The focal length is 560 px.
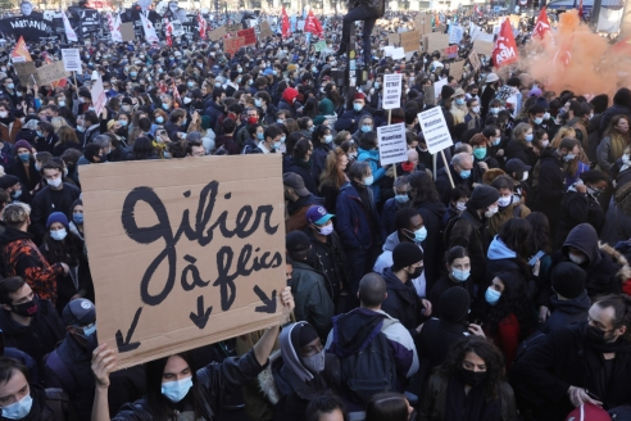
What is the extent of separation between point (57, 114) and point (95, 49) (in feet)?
57.8

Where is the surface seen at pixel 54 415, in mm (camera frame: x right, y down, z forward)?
(-1245, 976, 2648)

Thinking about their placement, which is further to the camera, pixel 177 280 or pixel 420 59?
pixel 420 59

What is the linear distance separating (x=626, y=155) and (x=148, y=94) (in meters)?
9.61

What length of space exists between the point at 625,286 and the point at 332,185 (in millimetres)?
3235

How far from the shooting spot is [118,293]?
2.27 m

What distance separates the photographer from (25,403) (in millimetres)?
2544

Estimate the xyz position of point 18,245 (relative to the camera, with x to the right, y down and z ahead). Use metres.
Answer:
(-2.43, 0.29, 4.60)

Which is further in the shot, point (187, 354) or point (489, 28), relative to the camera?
point (489, 28)

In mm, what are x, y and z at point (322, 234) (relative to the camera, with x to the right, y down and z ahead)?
(62, 208, 4874)

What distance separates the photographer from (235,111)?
9.80m

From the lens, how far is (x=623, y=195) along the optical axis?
500 centimetres

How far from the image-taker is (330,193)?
6.43m

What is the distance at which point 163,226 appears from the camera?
237 centimetres

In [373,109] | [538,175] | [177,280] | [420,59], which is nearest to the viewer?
[177,280]

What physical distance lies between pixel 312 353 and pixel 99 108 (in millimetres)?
7895

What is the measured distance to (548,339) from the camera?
10.7 feet

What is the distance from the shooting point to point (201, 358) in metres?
3.47

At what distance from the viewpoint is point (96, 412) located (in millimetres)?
2332

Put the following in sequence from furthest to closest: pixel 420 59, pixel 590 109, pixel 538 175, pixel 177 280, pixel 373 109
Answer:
pixel 420 59
pixel 373 109
pixel 590 109
pixel 538 175
pixel 177 280

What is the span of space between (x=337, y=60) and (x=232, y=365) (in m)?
18.3

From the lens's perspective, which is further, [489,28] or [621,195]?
[489,28]

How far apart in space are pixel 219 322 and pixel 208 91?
1103cm
